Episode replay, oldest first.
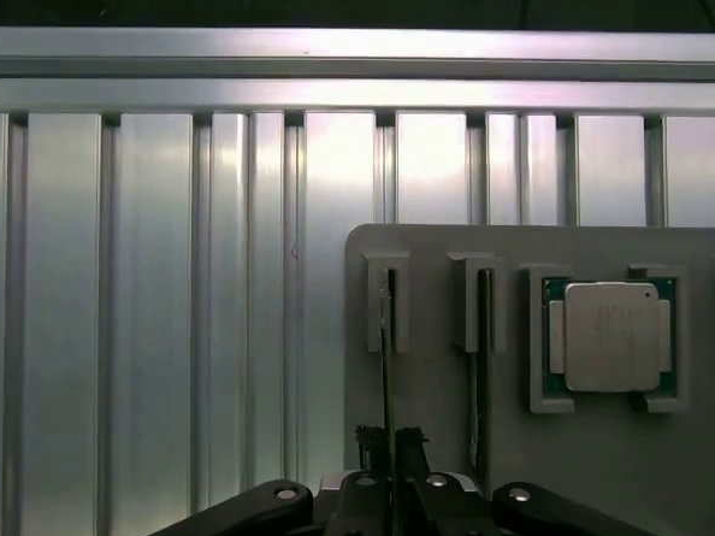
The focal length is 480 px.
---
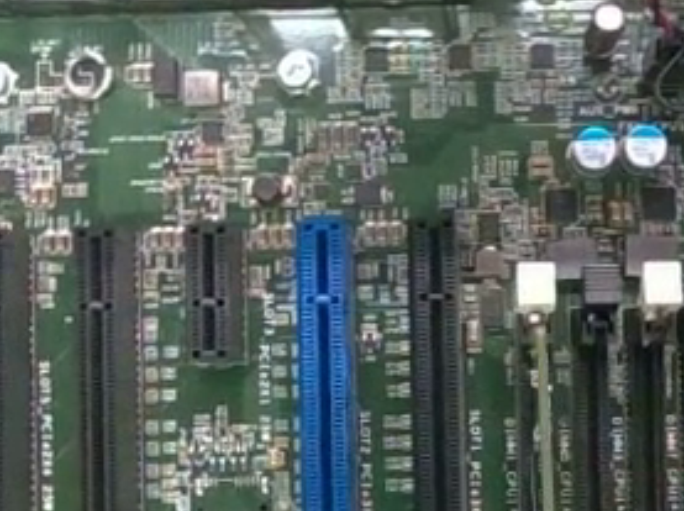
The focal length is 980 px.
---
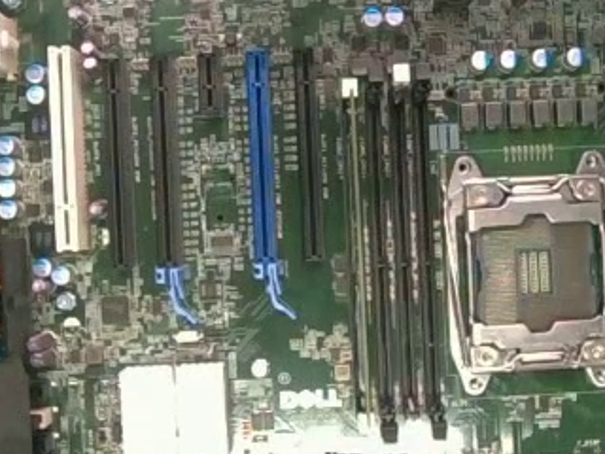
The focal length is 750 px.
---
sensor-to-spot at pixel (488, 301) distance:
32 centimeters
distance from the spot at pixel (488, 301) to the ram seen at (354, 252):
6 centimeters
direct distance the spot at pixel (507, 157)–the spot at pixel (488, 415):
11 centimeters
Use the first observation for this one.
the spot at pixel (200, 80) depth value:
21 centimeters
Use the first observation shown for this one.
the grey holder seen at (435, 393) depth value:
20 centimeters
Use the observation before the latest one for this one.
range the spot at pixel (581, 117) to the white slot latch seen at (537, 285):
4 centimeters
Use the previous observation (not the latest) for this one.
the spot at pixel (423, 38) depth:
19 centimeters
